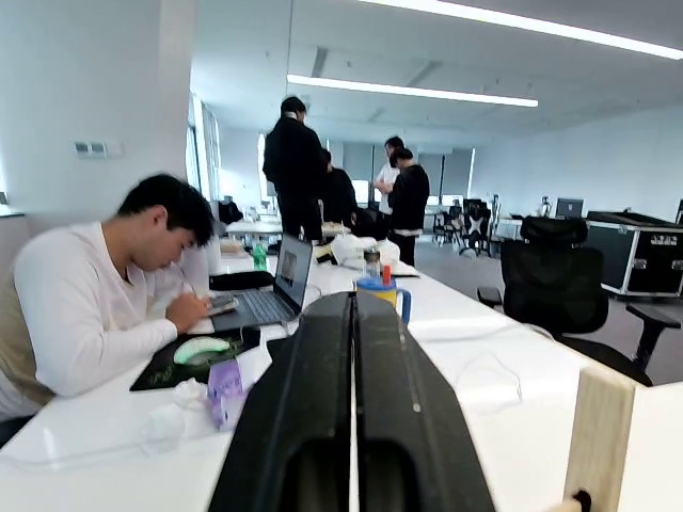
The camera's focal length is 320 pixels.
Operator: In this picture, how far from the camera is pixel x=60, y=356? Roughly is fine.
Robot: About 23 in.
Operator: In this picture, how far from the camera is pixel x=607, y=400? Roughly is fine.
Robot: About 10 in.
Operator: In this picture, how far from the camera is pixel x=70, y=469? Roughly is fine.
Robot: About 17 in.
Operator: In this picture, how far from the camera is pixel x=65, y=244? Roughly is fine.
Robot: About 28 in.
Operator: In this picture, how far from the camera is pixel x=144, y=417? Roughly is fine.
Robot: About 21 in.
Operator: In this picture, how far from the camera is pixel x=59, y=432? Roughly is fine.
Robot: About 20 in.
